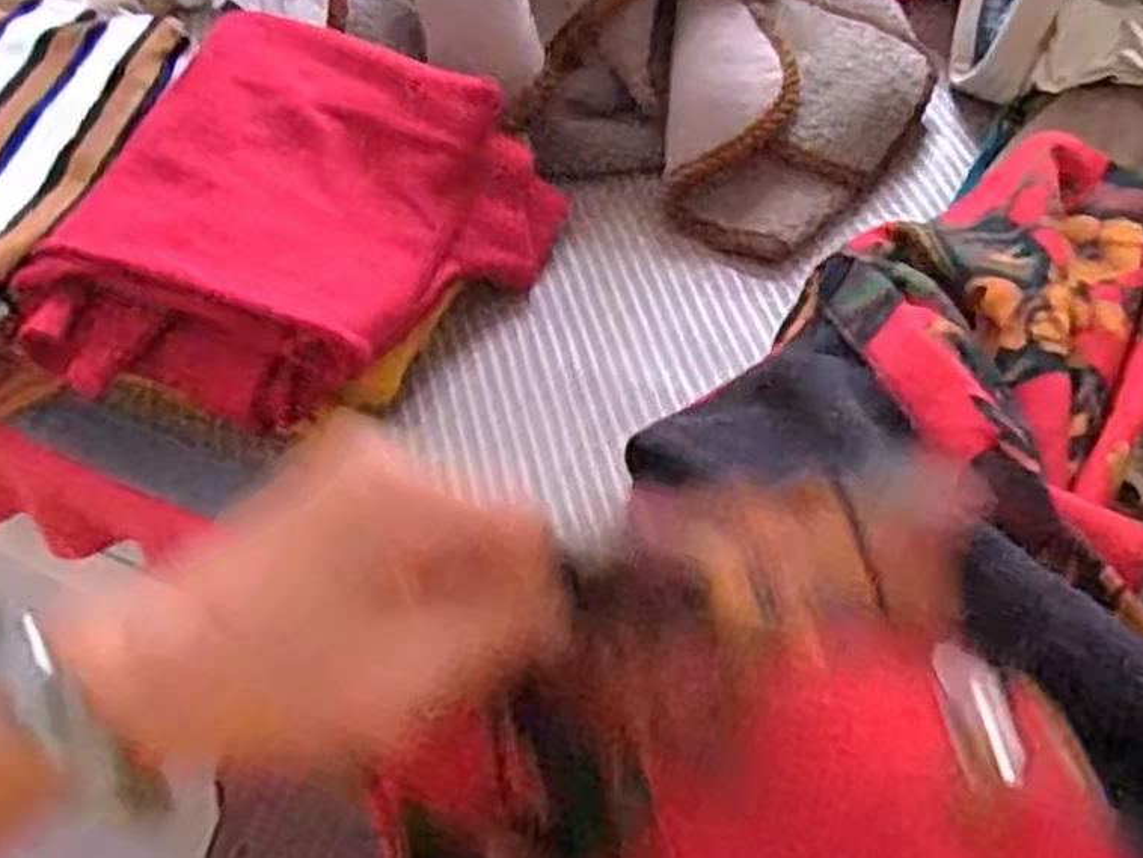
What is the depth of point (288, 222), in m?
0.578
